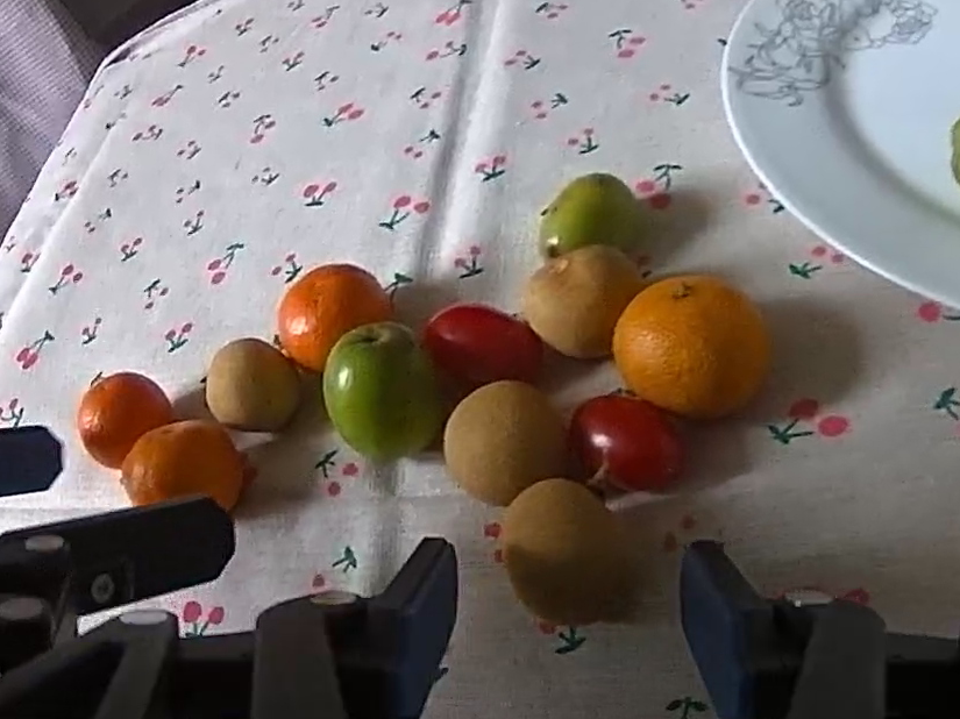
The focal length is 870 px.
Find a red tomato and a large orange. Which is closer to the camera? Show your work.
Red tomato: pixel (623, 443), depth ≈ 18.1 cm
Large orange: pixel (339, 296), depth ≈ 22.2 cm
Depths: 18.1 < 22.2
Closer: red tomato
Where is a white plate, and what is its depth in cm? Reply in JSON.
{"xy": [901, 28], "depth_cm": 25.6}
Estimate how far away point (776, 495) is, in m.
0.179
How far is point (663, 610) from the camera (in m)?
0.171
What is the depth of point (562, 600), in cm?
16.3
